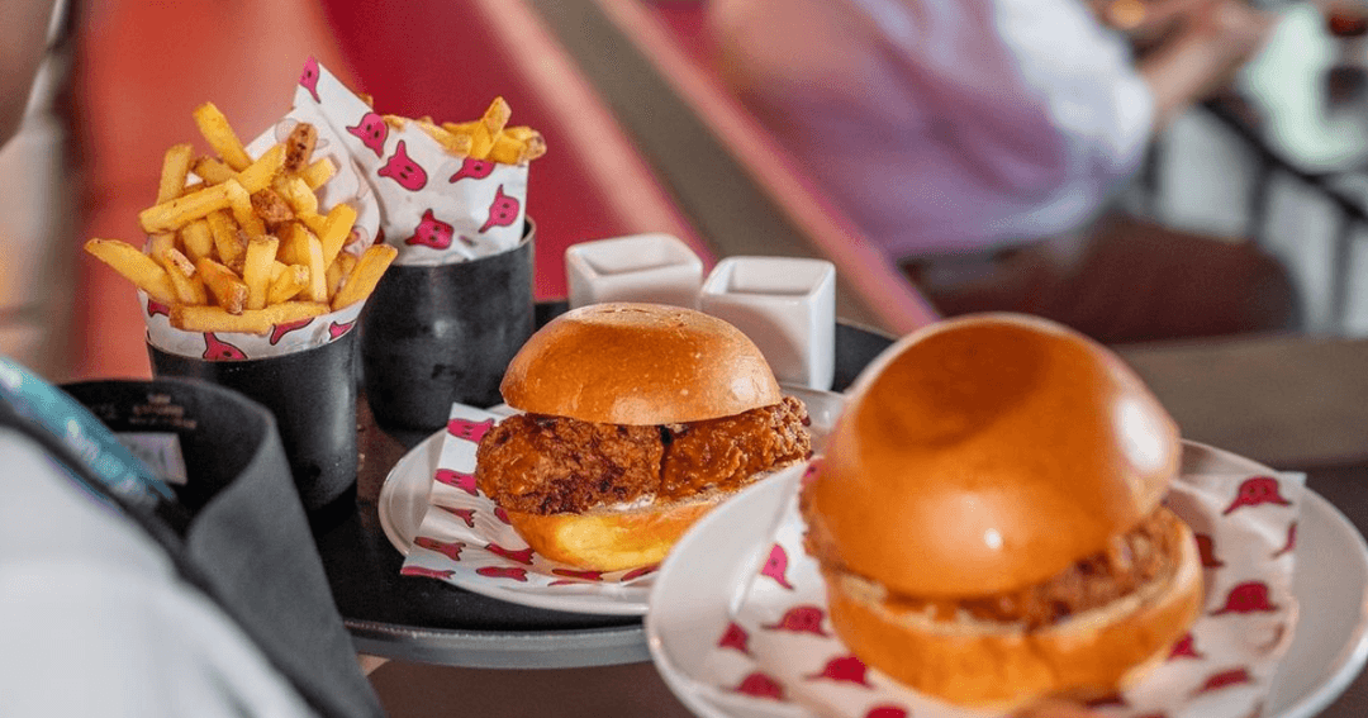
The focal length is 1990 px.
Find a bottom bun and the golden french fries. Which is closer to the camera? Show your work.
Bottom bun: at (1015, 648), depth ~ 56.2 cm
Golden french fries: at (243, 237), depth ~ 75.7 cm
Compare the depths: 56.2 < 75.7
Closer: bottom bun
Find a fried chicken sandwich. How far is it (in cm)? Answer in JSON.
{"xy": [1003, 517], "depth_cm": 55.6}
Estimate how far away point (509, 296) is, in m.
0.84
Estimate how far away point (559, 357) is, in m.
0.75
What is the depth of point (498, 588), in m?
0.69
